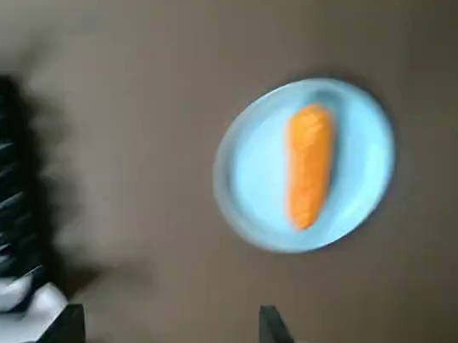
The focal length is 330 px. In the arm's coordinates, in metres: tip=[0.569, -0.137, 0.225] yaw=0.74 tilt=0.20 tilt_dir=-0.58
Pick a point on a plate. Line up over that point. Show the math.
Plate: at (250, 167)
Going straight down, the gripper lands at: (174, 186)
Error right in the image ≈ 0.083 m
Error up in the image ≈ 0.021 m
Image right, in the arm's axes = (cos(yaw), sin(yaw)) = (cos(0.74), sin(0.74)) = (0.738, 0.674)
Image up, in the arm's axes = (-sin(yaw), cos(yaw)) = (-0.674, 0.738)
Move = error right × image right + error up × image up = 0.083 × (0.738, 0.674) + 0.021 × (-0.674, 0.738) = (0.047, 0.071) m
Goal = tip + move = (0.569, -0.137) + (0.047, 0.071) = (0.616, -0.066) m
Length of the move = √(0.047² + 0.071²) = 0.085 m
Lined up already (within 0.02 m)? 0.085 ≥ 0.02, so no
